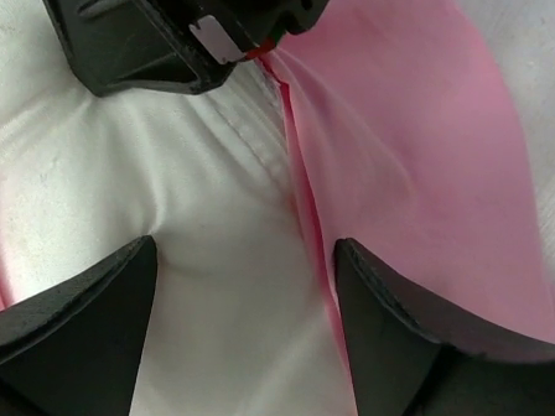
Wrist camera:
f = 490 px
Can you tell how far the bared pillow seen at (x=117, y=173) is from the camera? 13.6 centimetres
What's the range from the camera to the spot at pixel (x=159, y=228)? 14.0 centimetres
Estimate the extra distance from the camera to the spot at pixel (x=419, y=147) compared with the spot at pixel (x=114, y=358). 9.4 centimetres
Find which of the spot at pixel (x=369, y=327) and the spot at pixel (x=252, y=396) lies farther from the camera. the spot at pixel (x=252, y=396)
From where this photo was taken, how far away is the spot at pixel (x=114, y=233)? 13.6 centimetres
